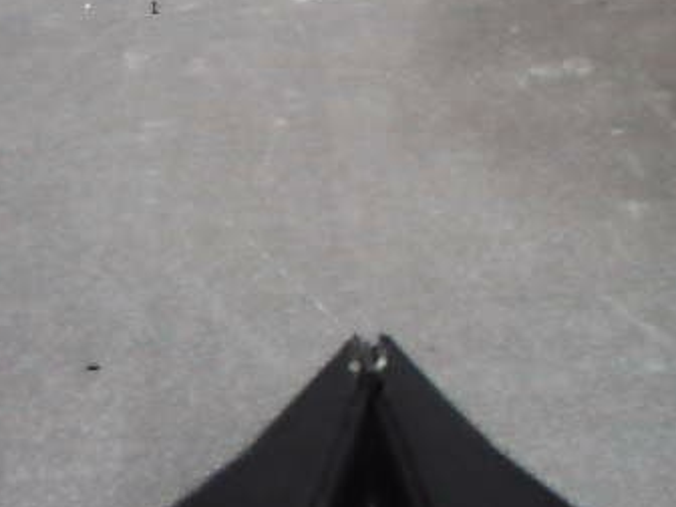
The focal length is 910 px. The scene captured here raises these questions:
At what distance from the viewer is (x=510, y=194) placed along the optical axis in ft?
1.13

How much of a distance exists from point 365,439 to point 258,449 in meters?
0.02

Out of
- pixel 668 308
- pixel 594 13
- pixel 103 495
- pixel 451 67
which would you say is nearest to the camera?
pixel 103 495

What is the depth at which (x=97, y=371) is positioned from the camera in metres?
0.28

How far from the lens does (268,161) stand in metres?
0.36

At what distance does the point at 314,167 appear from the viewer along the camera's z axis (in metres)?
0.36

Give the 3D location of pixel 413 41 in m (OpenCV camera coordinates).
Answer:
(0.037, -0.104, 0.441)

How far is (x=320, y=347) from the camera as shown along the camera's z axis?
11.17 inches

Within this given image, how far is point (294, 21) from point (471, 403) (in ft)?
0.83

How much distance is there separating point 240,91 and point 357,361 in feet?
0.97

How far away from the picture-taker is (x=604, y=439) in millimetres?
258

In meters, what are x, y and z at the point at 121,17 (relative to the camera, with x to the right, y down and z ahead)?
(-0.108, -0.119, 0.454)

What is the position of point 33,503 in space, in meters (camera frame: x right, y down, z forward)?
(-0.077, 0.063, 0.243)

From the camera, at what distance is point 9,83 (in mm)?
403

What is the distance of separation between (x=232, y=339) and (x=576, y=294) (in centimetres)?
11.3

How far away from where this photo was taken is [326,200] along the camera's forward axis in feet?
1.12

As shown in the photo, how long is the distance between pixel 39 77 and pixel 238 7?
4.39 inches

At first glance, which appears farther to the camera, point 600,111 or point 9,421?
point 600,111

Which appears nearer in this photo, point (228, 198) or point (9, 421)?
point (9, 421)

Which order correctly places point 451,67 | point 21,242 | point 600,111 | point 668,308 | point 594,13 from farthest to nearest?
point 594,13 > point 451,67 > point 600,111 > point 21,242 > point 668,308

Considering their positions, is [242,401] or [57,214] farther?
[57,214]

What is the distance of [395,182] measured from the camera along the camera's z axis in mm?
349

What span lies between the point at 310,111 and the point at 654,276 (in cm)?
15.9
